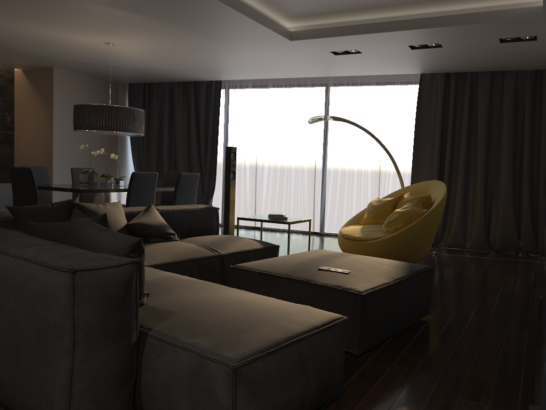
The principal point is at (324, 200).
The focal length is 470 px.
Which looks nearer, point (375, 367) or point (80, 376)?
point (80, 376)

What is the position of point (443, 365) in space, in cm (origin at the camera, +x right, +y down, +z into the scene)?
(66, 91, 260)

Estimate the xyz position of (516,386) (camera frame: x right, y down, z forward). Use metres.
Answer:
(0.97, 0.94, 2.37)

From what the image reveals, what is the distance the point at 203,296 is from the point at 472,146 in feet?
17.6

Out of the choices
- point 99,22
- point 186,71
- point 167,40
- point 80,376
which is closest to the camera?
point 80,376

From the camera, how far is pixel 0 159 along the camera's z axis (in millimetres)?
7590

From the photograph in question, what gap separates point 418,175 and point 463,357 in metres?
4.40

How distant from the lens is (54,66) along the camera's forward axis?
728cm

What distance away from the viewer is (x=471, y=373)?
251 centimetres

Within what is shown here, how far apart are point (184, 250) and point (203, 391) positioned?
1.94 meters

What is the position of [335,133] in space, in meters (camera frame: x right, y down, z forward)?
(0.17, -1.10, 7.68)

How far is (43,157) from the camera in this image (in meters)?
7.48

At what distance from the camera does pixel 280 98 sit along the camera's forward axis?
26.0 feet

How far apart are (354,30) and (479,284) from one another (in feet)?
9.53

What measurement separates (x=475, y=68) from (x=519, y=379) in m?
4.74

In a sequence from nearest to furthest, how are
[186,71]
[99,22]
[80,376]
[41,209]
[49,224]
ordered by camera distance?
[80,376]
[49,224]
[41,209]
[99,22]
[186,71]

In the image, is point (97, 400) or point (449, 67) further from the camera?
point (449, 67)

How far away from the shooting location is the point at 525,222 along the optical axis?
21.2ft

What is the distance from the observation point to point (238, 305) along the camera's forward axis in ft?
6.98

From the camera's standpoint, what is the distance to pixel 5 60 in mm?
6961

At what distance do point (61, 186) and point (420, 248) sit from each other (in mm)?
4119

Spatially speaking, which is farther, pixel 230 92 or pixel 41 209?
pixel 230 92

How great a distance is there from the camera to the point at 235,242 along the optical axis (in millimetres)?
3927
